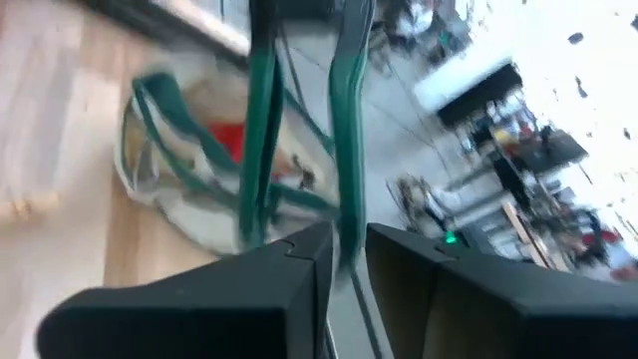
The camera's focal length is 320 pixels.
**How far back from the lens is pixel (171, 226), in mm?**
The camera is 332mm from pixel (171, 226).

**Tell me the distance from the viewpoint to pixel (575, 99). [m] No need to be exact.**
3.59m.

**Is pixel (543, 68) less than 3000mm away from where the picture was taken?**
No

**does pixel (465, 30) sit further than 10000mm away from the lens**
No

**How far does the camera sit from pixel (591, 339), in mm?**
Close to 37mm.

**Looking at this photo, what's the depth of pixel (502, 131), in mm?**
The depth is 3327mm.

